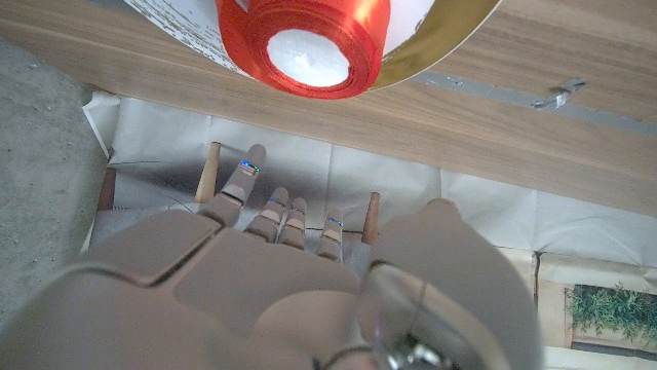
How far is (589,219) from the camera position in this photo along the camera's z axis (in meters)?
0.508

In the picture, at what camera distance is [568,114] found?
226mm

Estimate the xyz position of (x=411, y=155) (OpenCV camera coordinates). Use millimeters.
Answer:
(169, -63, 443)

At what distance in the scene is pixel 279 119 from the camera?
396 millimetres

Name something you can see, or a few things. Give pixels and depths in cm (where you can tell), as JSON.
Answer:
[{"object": "plate", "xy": [443, 46], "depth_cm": 15.5}, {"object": "ribbon", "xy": [303, 46]}]

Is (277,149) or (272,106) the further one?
(277,149)

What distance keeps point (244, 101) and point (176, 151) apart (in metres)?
0.208

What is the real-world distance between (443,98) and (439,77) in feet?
0.117

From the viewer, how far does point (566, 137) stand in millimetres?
268

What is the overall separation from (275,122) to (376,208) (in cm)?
25.3

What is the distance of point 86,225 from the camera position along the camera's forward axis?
48.6 cm

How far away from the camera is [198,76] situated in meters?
0.307

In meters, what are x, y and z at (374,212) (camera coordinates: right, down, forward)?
(0.104, 0.041, 0.473)

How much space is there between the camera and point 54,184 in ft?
1.350

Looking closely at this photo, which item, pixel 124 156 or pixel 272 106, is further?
pixel 124 156

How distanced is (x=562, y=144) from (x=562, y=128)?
0.046 meters

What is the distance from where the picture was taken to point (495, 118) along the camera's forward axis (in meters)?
0.260
